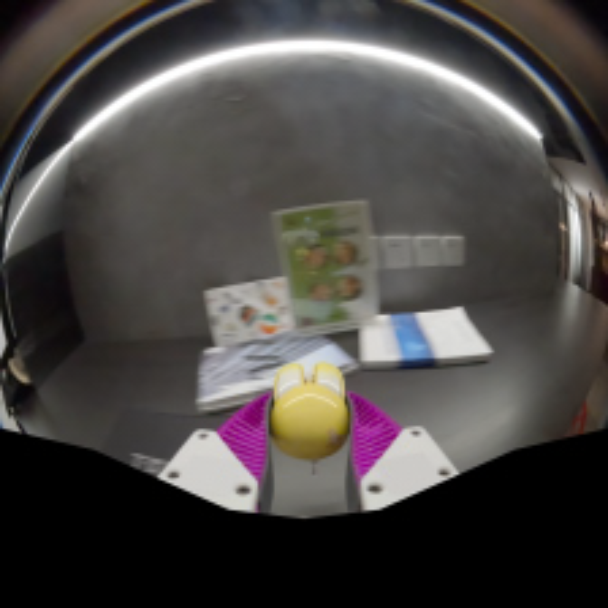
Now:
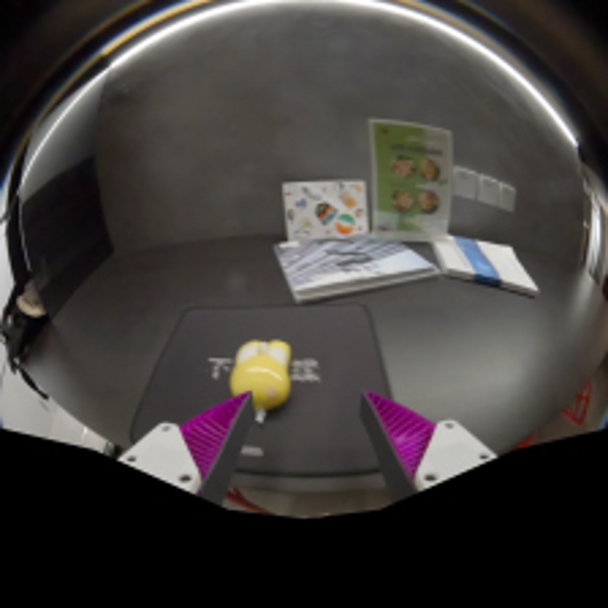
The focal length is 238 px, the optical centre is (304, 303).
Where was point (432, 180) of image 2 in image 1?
[350, 263]
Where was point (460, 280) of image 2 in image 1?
[383, 371]
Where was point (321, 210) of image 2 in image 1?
[244, 312]
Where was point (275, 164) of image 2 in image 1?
[201, 269]
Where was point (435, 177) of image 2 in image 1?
[353, 259]
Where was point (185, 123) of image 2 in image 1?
[126, 227]
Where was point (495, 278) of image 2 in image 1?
[427, 358]
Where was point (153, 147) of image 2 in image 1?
[104, 249]
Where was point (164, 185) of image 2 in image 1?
[116, 287]
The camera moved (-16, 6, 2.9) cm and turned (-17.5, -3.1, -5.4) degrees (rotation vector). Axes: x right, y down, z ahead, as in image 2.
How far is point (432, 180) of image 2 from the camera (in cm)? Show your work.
In image 1: (350, 263)
Lens distortion: too large to triangulate
Depth by eye ≈ 46.0 cm
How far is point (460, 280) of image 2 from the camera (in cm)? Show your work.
In image 1: (383, 371)
Lens distortion: too large to triangulate
Depth by eye ≈ 43.0 cm
